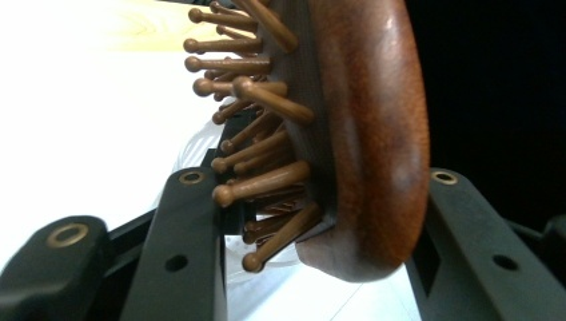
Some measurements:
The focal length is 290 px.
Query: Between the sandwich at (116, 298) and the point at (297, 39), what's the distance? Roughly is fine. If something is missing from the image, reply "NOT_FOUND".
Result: NOT_FOUND
Query: what is distance of the brush at (363, 134) to the camera
Roughly is fine. If something is missing from the image, reply "NOT_FOUND".
Result: 0.06 meters
